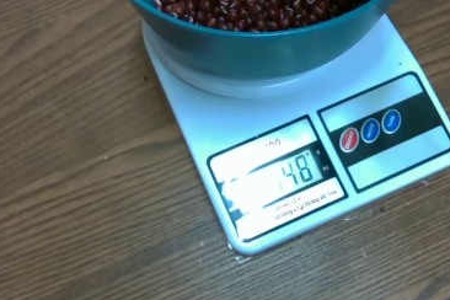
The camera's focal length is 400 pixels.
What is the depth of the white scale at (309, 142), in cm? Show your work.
Real span ≈ 15.1 cm
Edges: (188, 145), (410, 50)
Span in the image = √((410 − 188)² + (145 − 50)²) = 241 px
Depth = focal length × real span ÷ span in the image = 400 × 15.1 ÷ 241 = 25.1 cm
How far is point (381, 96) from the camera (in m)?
0.244
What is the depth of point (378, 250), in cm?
23.8
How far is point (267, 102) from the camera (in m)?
0.243
